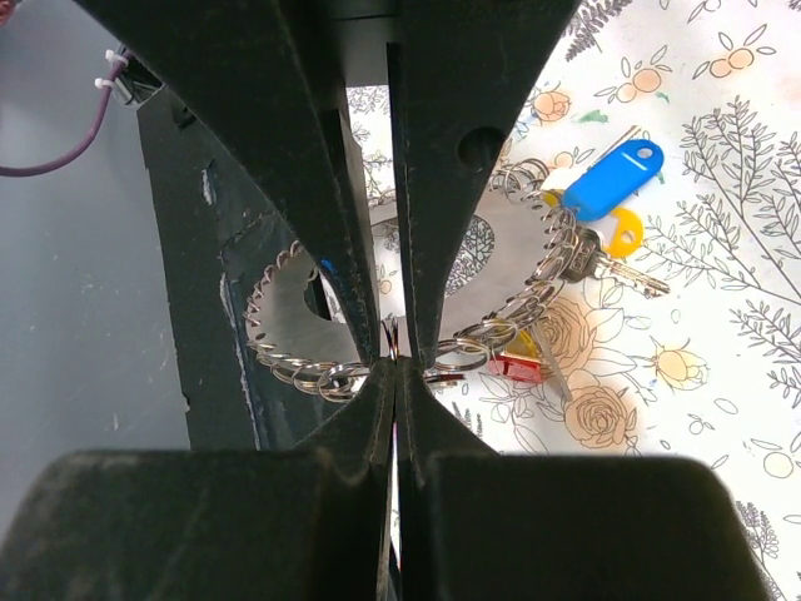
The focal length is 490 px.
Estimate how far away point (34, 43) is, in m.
0.536
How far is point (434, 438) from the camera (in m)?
0.085
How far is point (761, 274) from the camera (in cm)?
19.3
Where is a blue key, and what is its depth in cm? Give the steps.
Position in the image: (635, 162)
Edge pixels: (600, 162), (627, 196)
Span in pixels = √((627 - 600)² + (196 - 162)²) = 43 px
True span ≈ 2.0 cm
Distance from the camera = focal length · true span / span in pixels = 490 · 2.0 / 43 = 22.8 cm
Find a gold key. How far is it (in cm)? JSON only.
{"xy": [591, 262], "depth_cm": 22.3}
